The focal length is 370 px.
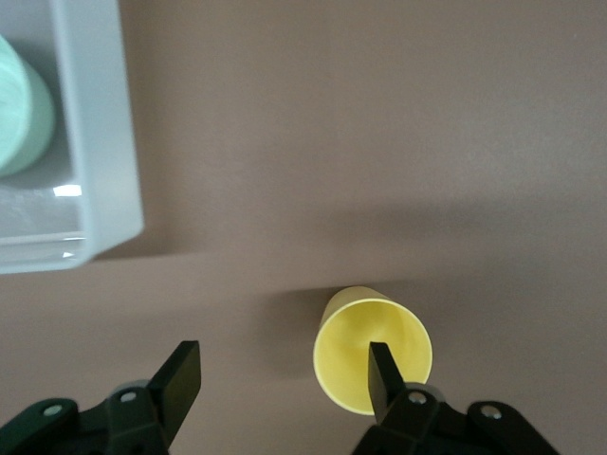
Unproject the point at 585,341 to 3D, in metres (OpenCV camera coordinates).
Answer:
(0.248, 0.098, 0.324)

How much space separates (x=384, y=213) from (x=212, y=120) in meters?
0.160

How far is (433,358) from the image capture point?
320 millimetres

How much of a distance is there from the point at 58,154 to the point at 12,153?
0.036 meters

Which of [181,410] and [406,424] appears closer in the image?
[406,424]

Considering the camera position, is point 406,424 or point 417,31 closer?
point 406,424

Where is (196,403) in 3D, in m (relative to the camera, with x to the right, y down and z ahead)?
(-0.094, 0.148, 0.314)

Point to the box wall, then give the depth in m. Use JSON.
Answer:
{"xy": [96, 142], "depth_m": 0.228}

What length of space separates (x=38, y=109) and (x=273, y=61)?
0.180 m

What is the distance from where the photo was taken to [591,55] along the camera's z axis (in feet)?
0.998

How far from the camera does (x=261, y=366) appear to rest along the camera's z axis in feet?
1.030

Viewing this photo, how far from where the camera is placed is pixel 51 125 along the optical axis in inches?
11.35

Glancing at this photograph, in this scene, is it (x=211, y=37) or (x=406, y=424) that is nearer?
(x=406, y=424)

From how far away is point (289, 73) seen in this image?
0.296 meters

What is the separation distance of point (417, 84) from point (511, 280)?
0.185m

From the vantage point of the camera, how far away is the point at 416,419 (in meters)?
0.100

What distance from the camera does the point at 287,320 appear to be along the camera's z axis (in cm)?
31.2

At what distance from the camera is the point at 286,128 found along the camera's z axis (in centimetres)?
30.0
